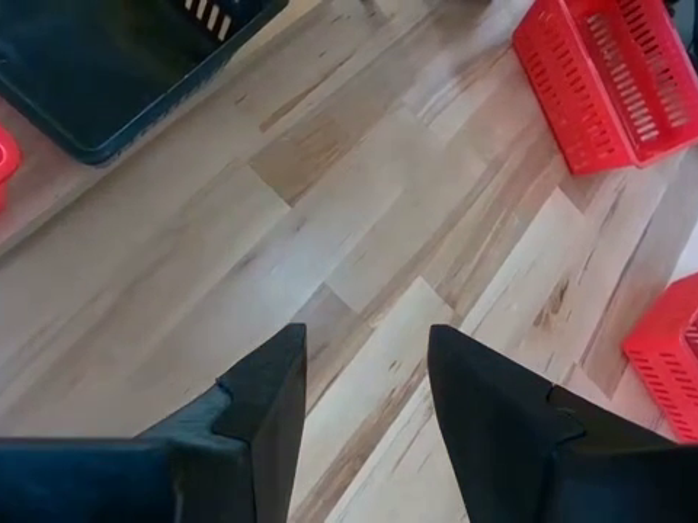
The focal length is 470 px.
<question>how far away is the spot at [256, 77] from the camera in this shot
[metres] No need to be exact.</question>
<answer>0.29 metres.</answer>
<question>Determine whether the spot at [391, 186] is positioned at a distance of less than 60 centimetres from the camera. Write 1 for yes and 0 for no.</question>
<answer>1</answer>
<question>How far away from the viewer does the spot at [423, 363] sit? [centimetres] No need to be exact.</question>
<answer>30 centimetres.</answer>
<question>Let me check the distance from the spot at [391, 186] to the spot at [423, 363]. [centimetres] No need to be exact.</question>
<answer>12 centimetres.</answer>
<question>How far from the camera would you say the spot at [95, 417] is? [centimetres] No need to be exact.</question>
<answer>22 centimetres.</answer>
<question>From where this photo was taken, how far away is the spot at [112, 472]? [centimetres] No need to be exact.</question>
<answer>3 centimetres.</answer>
